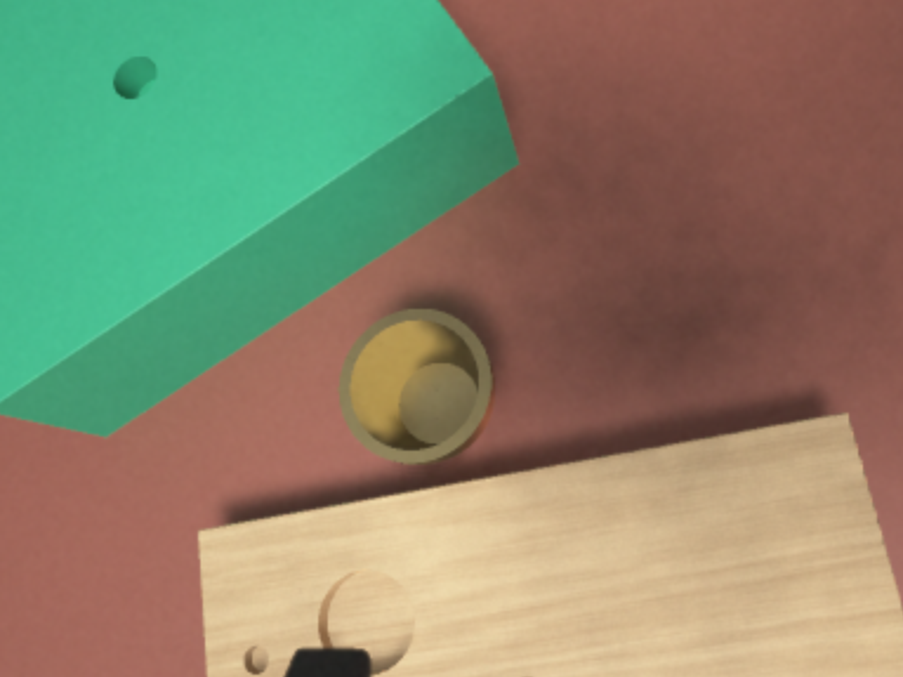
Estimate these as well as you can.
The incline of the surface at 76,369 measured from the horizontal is 89 degrees.
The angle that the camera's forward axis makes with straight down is 20 degrees.
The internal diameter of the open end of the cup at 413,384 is 4 cm.
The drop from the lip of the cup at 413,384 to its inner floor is 3 cm.
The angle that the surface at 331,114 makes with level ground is 0 degrees.
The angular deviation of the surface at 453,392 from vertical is 90 degrees.
